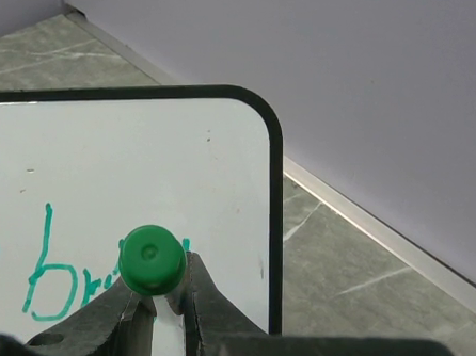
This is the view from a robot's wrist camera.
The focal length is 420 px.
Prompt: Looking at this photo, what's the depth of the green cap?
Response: about 9.2 centimeters

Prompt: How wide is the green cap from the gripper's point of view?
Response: about 1.4 centimeters

